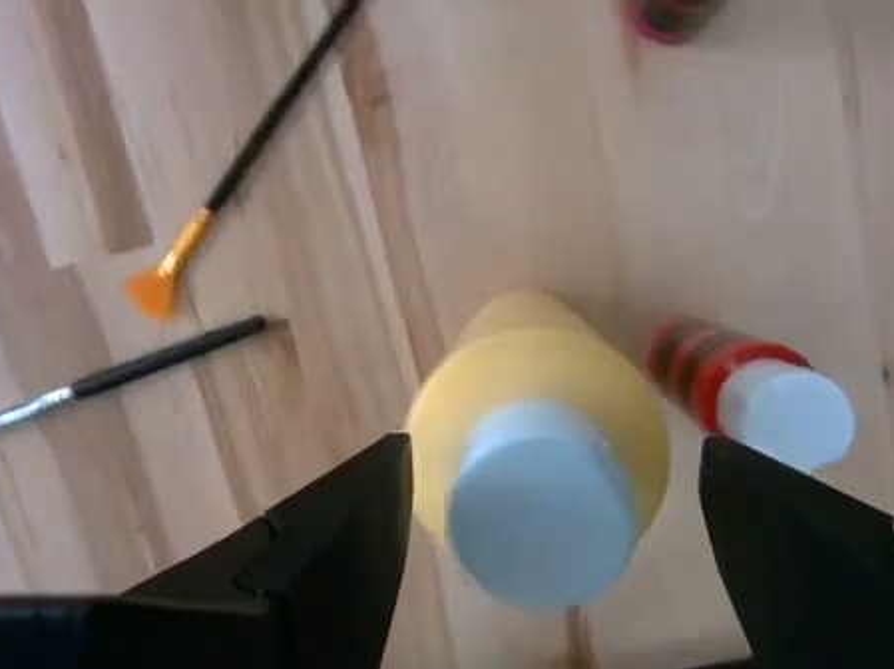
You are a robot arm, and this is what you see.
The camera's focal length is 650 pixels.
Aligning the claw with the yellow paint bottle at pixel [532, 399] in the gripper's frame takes 4mm to the left and 12mm up.
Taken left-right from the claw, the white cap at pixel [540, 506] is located 4mm to the left.
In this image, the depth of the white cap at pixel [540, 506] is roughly 94mm.
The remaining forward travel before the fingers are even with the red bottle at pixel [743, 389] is 54mm.
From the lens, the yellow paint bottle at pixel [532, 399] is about 112mm away.
